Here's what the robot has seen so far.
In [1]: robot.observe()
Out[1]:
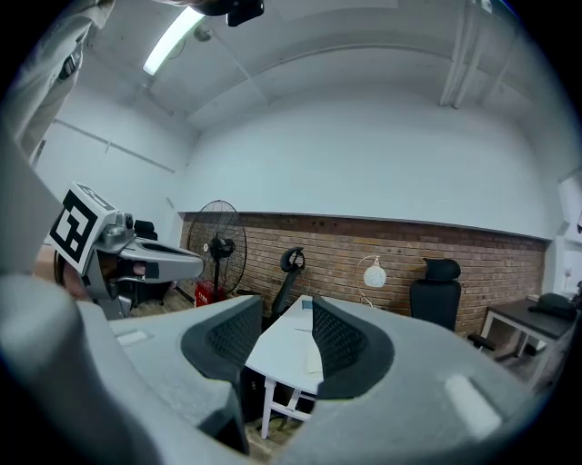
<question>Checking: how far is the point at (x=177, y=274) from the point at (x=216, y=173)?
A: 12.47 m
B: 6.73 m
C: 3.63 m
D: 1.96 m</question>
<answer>D</answer>
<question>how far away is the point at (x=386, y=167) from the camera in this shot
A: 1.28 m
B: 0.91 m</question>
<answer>B</answer>
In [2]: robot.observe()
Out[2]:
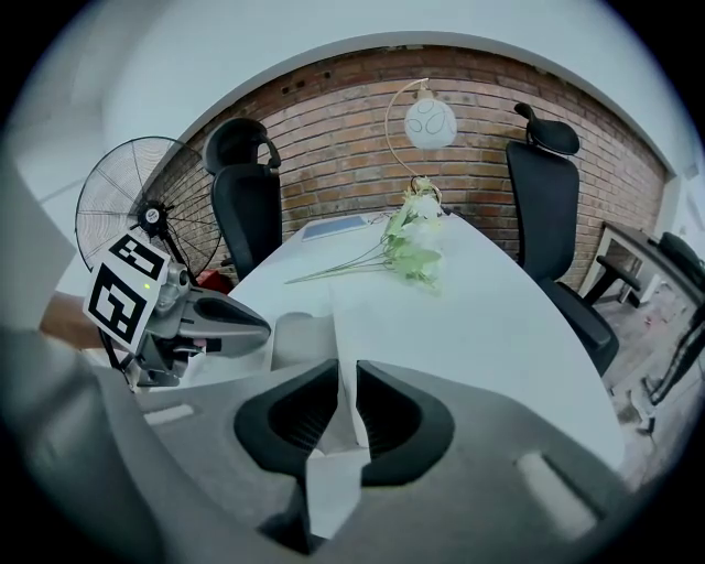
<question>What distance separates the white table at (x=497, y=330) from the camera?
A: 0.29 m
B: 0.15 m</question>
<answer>B</answer>
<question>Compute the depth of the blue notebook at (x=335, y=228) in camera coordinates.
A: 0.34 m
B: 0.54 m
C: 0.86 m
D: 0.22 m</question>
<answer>B</answer>
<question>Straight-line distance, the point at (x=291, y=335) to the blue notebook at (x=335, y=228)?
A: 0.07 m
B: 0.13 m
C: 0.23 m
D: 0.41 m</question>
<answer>D</answer>
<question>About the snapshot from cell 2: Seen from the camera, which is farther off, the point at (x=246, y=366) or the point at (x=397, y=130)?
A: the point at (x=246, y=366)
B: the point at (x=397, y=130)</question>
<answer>B</answer>
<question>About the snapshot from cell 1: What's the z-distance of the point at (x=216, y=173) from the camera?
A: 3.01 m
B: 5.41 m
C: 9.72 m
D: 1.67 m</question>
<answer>D</answer>
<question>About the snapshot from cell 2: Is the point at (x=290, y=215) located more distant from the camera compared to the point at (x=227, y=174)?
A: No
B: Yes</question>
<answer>B</answer>
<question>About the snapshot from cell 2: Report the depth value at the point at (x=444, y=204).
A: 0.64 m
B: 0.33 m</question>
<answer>A</answer>
